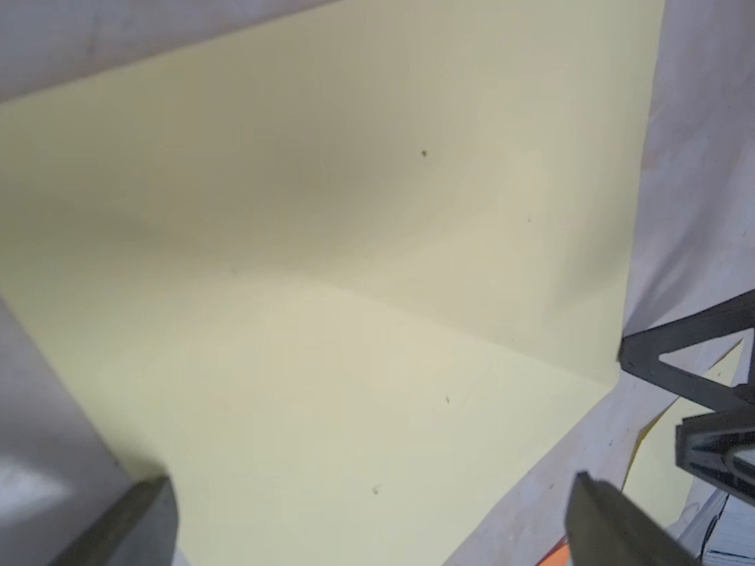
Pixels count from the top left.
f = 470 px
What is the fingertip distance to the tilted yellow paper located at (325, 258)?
5 centimetres
